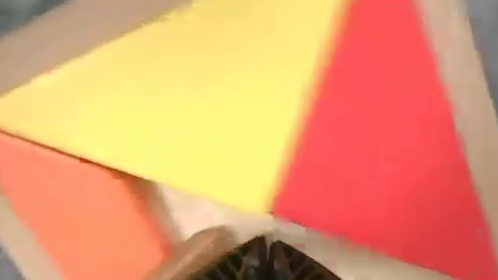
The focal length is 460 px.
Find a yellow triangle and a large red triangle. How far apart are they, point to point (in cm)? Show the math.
Yellow triangle: at (192, 103), depth ≈ 10.1 cm
Large red triangle: at (377, 176), depth ≈ 11.0 cm
Offset across the image ≈ 4.6 cm
Depth offset = 11.0 - 10.1 = 0.9 cm
Straight-line distance = √(offset across the image² + depth offset²) = √(4.6² + 0.9²) = 4.7 cm
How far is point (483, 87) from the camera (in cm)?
10.5
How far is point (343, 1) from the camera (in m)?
0.096
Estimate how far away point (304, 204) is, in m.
0.111
